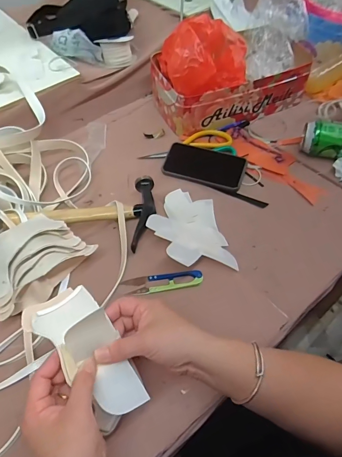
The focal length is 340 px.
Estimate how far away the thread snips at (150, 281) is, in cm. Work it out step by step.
Opposite edges: (120, 284), (202, 273)
True size across the line of sight ≈ 12.2 cm
Size in pixels = √((202 - 120)² + (284 - 273)²) = 83 px
Distance from the camera = focal length · true size / size in pixels = 340 · 12.2 / 83 = 50.0 cm
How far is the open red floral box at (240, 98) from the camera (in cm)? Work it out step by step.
Opposite edges: (151, 86), (309, 75)
True size across the line of sight ≈ 35.2 cm
Size in pixels = √((309 - 151)² + (86 - 75)²) = 158 px
Distance from the camera = focal length · true size / size in pixels = 340 · 35.2 / 158 = 75.7 cm
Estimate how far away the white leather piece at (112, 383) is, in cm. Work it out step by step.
Opposite edges: (49, 300), (131, 411)
True size across the line of sight ≈ 14.0 cm
Size in pixels = √((131 - 49)² + (411 - 300)²) = 138 px
Distance from the camera = focal length · true size / size in pixels = 340 · 14.0 / 138 = 34.5 cm
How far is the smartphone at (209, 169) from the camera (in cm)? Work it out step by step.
Opposite edges: (165, 157), (243, 176)
True size across the line of sight ≈ 15.6 cm
Size in pixels = √((243 - 165)² + (176 - 157)²) = 80 px
Distance from the camera = focal length · true size / size in pixels = 340 · 15.6 / 80 = 66.3 cm
